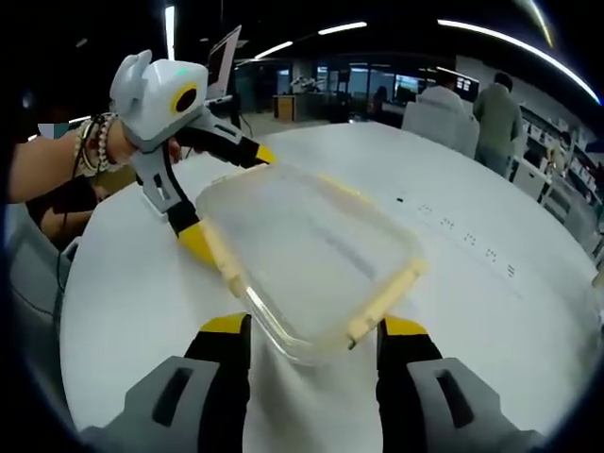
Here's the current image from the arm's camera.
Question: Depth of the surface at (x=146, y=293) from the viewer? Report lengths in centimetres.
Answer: 15.4 centimetres or so.

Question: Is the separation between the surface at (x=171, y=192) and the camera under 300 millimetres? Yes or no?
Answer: yes

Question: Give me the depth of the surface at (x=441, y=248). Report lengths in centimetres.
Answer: Close to 20.7 centimetres.

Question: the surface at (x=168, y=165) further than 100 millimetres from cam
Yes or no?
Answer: yes

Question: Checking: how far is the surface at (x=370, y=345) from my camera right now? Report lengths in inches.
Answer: It's 5.1 inches away.

